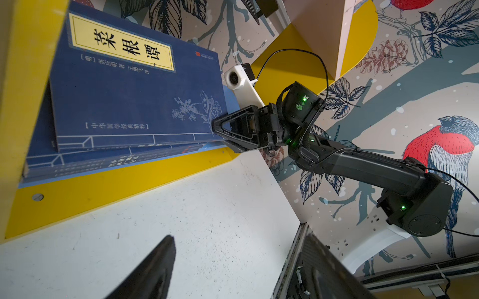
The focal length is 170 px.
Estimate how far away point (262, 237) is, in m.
0.516
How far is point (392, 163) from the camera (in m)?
0.327
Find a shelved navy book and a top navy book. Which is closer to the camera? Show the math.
Shelved navy book: at (47, 163), depth ≈ 11.7 cm
Top navy book: at (137, 85), depth ≈ 17.7 cm
Depths: 11.7 < 17.7
Closer to the camera: shelved navy book
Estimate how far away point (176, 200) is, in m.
0.371
